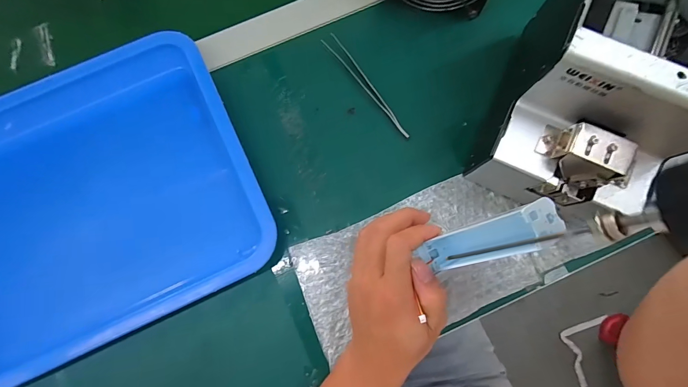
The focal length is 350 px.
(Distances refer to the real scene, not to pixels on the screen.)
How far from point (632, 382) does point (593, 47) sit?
0.233 m

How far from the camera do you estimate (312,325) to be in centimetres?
33.2

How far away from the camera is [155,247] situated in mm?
423

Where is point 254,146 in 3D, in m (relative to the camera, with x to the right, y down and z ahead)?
(-0.093, -0.049, 0.360)

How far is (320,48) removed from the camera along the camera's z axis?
1.252 ft

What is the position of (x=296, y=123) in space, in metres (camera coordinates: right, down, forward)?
(-0.051, -0.074, 0.369)

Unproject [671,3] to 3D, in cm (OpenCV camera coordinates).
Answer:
(22.9, -13.2, 24.2)

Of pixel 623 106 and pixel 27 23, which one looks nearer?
pixel 623 106

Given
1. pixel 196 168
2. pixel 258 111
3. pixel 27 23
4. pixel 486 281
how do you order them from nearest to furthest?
pixel 486 281, pixel 258 111, pixel 196 168, pixel 27 23

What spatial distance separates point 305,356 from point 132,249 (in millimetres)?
252

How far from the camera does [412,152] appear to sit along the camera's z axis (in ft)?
1.173

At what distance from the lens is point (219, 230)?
0.436 meters

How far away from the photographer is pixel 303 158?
0.362 m

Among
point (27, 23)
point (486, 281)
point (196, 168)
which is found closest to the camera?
point (486, 281)

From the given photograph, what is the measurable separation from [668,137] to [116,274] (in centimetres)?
54.4

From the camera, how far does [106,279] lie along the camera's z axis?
404 mm

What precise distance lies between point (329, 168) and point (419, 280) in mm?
154

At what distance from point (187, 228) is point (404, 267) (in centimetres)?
29.5

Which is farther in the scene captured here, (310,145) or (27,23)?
(27,23)

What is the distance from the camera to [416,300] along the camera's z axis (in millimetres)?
256

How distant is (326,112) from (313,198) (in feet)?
0.308

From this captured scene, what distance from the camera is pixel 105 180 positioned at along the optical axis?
40.9 centimetres

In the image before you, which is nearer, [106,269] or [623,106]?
[623,106]
